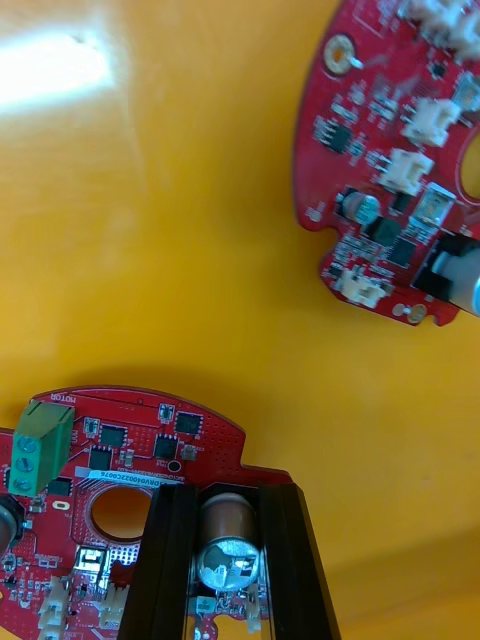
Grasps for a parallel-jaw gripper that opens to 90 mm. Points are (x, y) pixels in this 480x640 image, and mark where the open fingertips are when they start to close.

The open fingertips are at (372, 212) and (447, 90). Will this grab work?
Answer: No

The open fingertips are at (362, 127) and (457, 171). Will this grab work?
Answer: Yes

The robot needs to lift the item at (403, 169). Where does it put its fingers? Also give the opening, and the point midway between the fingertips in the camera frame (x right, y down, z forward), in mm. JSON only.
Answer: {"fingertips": [[342, 114], [476, 173]], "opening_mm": 39, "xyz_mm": [40, -36, 85]}

